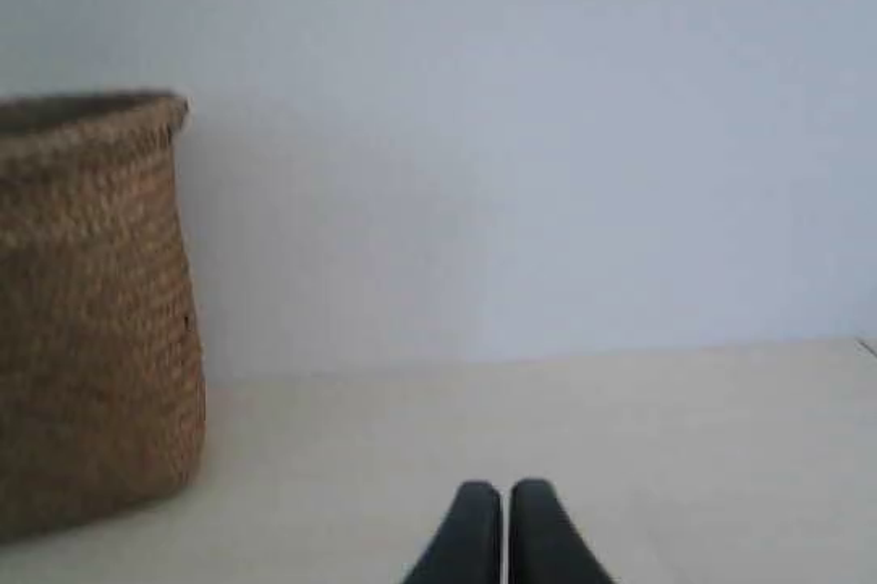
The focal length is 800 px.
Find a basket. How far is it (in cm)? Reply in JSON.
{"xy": [89, 308], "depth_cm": 45.2}
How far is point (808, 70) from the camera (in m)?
0.602
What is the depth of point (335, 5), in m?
0.554
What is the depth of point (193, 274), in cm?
63.2
